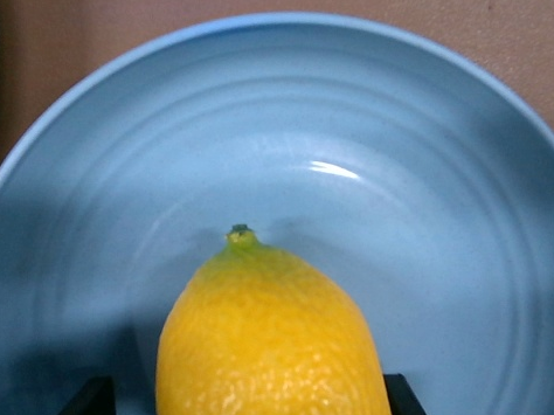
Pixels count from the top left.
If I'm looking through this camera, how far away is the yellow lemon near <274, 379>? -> 9.4 centimetres.
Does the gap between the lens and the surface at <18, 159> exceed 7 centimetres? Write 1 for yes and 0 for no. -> 1
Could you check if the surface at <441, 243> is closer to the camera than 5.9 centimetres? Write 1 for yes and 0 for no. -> 0
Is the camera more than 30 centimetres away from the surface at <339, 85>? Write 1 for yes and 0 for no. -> 0
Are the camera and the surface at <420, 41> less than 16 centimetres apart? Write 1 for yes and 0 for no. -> 1
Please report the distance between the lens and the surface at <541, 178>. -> 13.0 centimetres or so.
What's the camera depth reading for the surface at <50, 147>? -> It's about 12.2 centimetres away.
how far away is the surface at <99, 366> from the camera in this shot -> Depth: 14.6 centimetres.
